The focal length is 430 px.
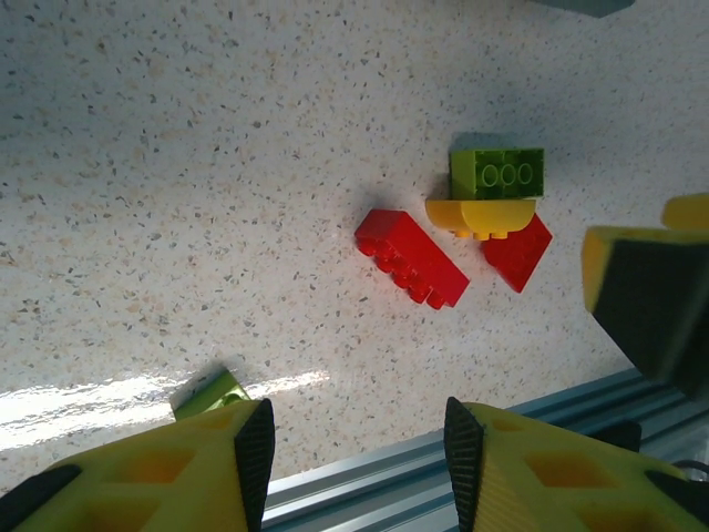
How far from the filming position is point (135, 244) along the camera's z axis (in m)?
0.187

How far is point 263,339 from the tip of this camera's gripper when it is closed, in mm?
138

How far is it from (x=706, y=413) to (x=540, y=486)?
64.0cm

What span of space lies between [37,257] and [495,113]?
0.874 feet

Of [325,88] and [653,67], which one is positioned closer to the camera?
[325,88]

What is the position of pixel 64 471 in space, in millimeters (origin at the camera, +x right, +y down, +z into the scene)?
(-42, 30, 61)

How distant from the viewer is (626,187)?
0.374 meters

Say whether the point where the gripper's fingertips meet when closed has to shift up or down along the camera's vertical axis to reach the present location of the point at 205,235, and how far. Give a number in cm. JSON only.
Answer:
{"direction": "up", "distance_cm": 4.8}

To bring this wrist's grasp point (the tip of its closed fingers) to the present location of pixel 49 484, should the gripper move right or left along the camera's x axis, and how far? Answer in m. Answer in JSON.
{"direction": "left", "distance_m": 0.043}

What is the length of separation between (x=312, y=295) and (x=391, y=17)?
159 mm

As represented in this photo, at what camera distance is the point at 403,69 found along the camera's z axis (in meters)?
0.244

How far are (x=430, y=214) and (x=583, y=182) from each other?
16.1cm

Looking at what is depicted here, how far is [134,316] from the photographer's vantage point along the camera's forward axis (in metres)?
0.191

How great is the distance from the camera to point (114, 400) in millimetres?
191

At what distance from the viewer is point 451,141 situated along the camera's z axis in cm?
26.8

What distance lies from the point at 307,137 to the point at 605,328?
164mm

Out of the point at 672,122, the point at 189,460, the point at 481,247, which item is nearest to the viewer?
the point at 189,460

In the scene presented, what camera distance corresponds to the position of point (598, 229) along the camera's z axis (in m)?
0.190

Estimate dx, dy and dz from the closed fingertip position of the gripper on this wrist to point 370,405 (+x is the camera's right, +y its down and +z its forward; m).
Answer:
(0.009, 0.051, 0.170)

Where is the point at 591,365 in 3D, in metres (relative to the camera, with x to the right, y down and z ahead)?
(0.211, 0.089, 0.382)

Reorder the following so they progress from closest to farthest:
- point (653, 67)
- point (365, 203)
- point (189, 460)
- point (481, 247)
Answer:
point (189, 460), point (365, 203), point (481, 247), point (653, 67)

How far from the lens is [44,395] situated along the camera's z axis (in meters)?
0.177

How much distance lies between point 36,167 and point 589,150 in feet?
1.184

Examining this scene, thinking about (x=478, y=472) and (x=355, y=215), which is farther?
(x=355, y=215)

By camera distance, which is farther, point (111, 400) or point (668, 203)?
point (668, 203)

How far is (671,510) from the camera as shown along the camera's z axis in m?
0.053

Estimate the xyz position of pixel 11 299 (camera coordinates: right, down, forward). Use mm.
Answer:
(-135, 13, 167)
